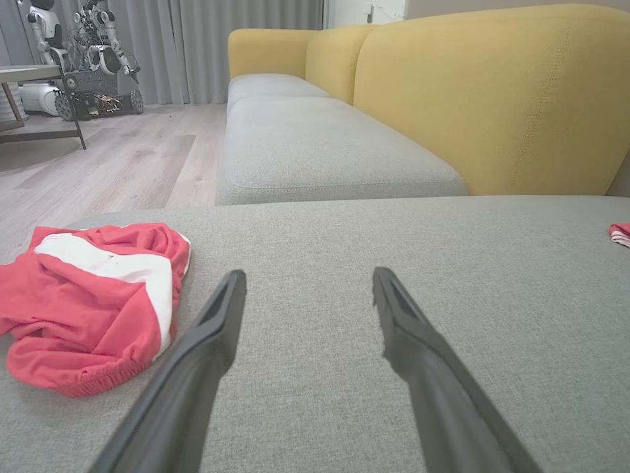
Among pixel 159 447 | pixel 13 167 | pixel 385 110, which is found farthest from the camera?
pixel 13 167

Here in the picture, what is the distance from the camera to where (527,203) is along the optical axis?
504 mm

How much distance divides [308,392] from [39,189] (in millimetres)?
1763

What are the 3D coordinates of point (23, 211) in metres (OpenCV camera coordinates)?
(-1.171, -0.104, 1.229)

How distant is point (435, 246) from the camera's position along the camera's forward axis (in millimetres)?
370

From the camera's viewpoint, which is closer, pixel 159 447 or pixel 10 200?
pixel 159 447

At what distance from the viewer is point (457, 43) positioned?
2.753ft

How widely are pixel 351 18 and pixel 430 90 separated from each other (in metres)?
1.95

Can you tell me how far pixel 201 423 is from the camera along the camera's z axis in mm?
67

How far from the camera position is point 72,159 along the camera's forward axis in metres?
1.77

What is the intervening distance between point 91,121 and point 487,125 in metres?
2.99

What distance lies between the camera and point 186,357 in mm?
71

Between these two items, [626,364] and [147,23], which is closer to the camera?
[626,364]

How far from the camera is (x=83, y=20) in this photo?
265.3 centimetres

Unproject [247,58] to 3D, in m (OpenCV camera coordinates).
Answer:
(-0.560, -1.474, 2.673)

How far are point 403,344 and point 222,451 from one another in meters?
0.17

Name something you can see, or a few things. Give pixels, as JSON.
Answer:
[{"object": "white band", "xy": [159, 278]}]

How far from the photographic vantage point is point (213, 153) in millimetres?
1947
